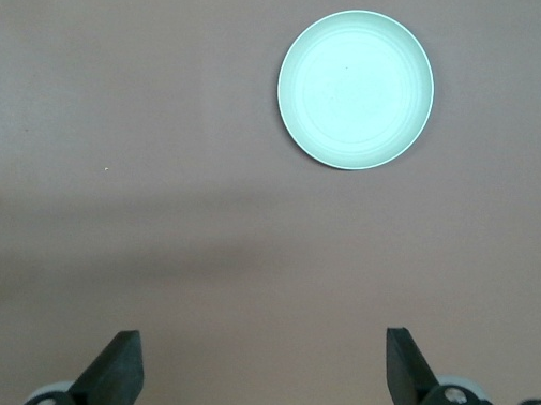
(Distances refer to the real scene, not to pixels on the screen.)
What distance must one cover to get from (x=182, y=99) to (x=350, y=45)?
261 millimetres

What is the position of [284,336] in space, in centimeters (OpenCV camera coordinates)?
(2.3, 21.6, 67.6)

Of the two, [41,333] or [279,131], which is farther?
[41,333]

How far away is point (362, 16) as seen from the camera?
0.578 metres

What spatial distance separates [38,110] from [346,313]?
0.567 meters

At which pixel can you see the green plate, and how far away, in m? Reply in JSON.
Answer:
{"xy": [354, 90], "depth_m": 0.604}

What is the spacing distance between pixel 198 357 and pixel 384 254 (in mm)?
341

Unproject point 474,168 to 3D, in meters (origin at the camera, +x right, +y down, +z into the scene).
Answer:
(0.315, -0.052, 0.622)

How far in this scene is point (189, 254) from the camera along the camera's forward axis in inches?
25.93

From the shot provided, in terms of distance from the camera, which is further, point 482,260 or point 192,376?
point 192,376

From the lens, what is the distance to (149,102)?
2.039 ft

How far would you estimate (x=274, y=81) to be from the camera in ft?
2.003

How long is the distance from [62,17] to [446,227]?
0.657 m

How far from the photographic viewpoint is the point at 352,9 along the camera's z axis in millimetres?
590

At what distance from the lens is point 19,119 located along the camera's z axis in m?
0.632

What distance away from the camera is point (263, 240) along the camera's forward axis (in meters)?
0.651

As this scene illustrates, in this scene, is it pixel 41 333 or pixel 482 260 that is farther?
pixel 41 333

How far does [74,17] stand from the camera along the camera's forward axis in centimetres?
60.5
